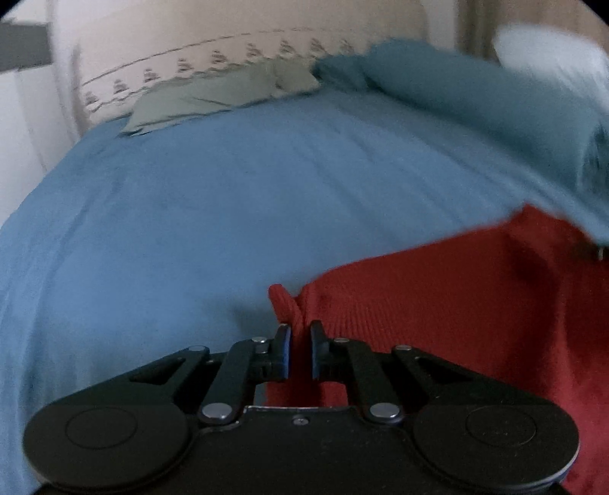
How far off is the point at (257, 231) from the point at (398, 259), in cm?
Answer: 13.5 centimeters.
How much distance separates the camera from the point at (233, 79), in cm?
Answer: 76.7 centimeters.
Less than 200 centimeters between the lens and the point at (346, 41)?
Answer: Yes.
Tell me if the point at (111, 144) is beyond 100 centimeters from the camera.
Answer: No.
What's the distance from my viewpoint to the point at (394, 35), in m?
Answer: 1.065 meters.
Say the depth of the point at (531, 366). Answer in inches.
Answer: 5.0 inches.
